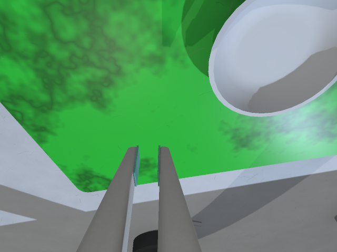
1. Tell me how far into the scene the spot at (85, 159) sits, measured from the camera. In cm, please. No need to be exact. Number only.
21
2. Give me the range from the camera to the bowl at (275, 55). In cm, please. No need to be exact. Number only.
14
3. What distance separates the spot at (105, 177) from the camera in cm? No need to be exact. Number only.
23
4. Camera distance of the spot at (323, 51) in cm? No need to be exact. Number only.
13
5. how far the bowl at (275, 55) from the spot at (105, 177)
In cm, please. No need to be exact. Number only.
18
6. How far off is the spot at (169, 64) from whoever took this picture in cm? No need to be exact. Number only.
15
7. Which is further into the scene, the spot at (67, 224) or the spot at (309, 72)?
spot at (67, 224)
